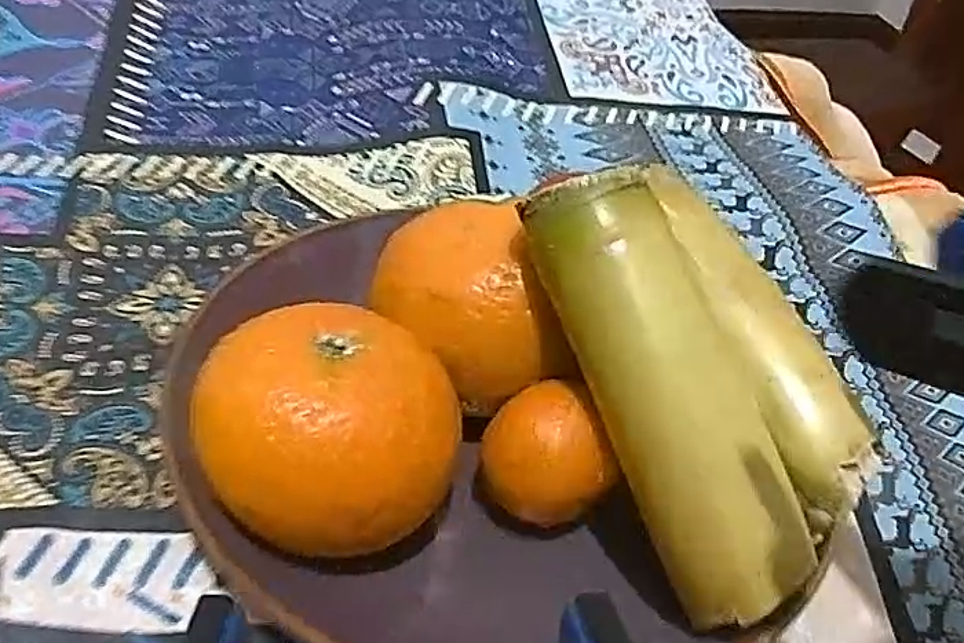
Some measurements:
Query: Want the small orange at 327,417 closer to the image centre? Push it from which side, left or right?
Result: left
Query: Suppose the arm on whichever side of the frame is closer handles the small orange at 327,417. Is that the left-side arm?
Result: yes
